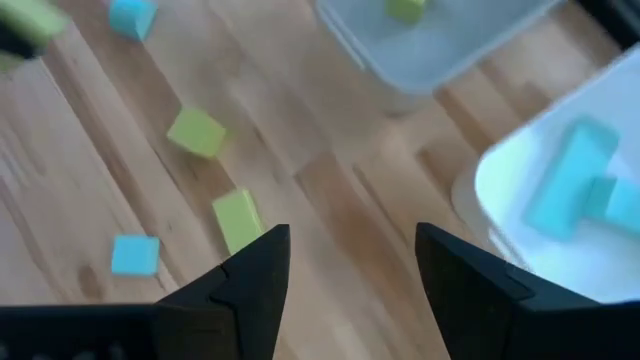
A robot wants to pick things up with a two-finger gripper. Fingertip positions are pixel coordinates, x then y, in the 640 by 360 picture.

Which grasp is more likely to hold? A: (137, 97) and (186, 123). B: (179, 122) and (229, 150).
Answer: B

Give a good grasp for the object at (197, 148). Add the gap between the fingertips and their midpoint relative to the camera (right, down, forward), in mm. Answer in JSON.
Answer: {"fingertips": [[159, 152], [247, 118]], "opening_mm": 82, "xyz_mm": [-105, -39, 277]}

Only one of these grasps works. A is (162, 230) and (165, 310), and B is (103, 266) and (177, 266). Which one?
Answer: B

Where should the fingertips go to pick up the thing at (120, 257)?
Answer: [[110, 253], [171, 257]]

